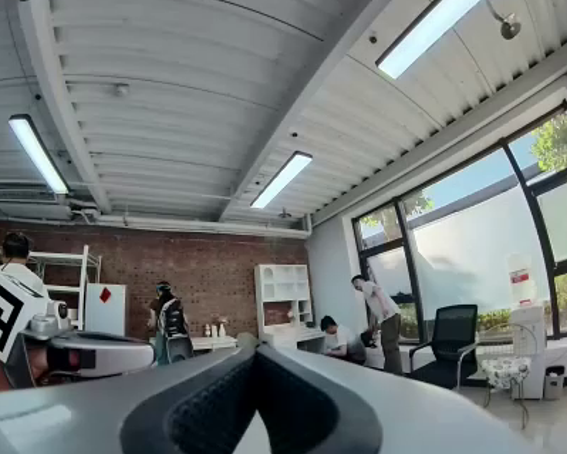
depth of pixel (257, 97)
(Unit: feet) 5
Along the viewing direction, how far away is pixel (414, 148) (feet)? 8
Please verify whether the lens is less than 18 ft from pixel (152, 208). yes
between pixel (331, 46) and pixel (80, 359) which is further from camera pixel (331, 46)
What is the distance between the camera and pixel (80, 224) (feet)? 8
Depth to pixel (118, 320), please. (Unit: feet) 6
